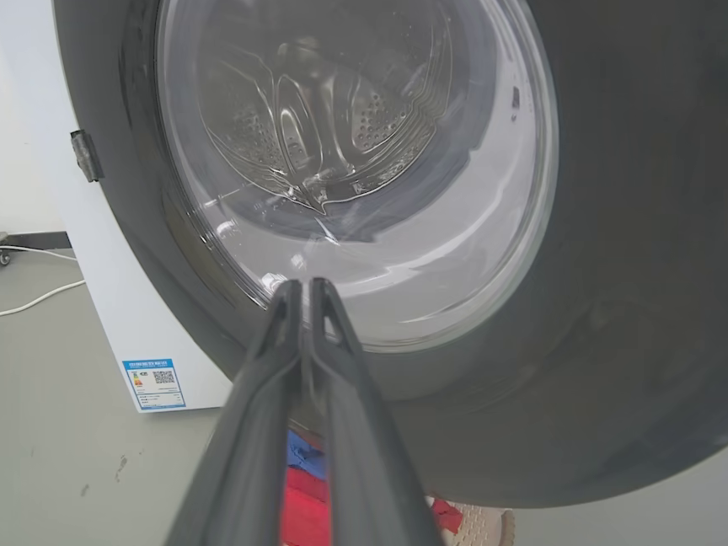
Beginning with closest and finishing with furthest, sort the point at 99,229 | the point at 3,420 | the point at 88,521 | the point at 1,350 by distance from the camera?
the point at 99,229 → the point at 88,521 → the point at 3,420 → the point at 1,350

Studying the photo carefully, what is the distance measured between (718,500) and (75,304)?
3.831ft

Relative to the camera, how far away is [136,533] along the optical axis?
1.632ft

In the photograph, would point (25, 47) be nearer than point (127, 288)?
Yes

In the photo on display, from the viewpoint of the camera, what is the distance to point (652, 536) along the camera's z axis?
0.547m

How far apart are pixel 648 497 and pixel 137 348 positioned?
28.30 inches

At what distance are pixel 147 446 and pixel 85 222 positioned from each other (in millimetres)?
358

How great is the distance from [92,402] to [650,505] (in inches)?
33.09

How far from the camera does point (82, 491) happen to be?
1.751 ft

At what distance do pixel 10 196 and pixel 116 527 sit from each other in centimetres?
86.8

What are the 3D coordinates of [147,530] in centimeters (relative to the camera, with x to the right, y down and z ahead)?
(-27.2, 32.6, 50.1)

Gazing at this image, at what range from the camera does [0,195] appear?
3.016ft

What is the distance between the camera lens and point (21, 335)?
2.522 ft

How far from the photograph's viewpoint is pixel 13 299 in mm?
860

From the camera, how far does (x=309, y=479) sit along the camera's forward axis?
43.1 centimetres

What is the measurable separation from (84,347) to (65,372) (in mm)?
64

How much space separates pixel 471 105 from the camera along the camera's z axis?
451 millimetres

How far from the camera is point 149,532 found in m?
0.498

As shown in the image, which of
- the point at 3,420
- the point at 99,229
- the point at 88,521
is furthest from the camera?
the point at 3,420

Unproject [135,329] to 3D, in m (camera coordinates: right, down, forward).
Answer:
(-0.297, 0.074, 0.516)

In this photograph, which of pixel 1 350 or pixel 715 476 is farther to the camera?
pixel 1 350

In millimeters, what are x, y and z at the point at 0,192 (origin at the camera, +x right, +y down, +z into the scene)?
(-888, -197, 917)
